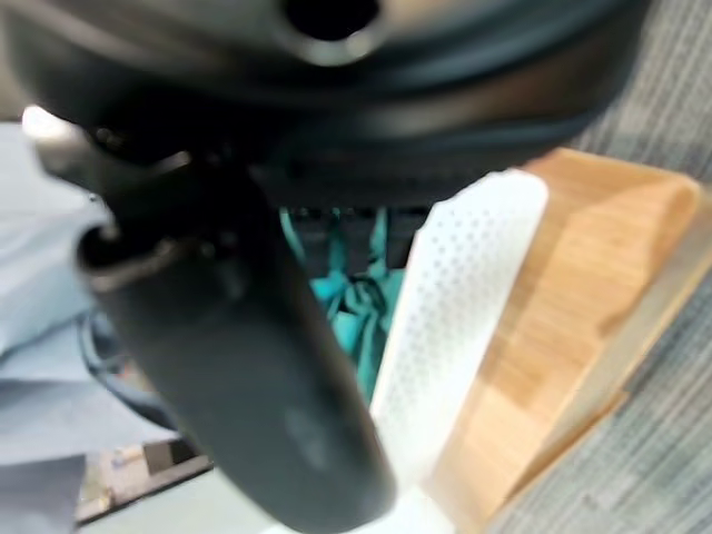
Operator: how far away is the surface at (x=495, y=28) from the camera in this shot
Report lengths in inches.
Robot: That's 1.8 inches.
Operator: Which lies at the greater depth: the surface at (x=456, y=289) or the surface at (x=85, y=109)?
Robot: Farther: the surface at (x=456, y=289)
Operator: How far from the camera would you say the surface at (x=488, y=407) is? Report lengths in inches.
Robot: Somewhere near 10.9 inches.
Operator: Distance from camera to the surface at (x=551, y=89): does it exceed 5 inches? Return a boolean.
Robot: false
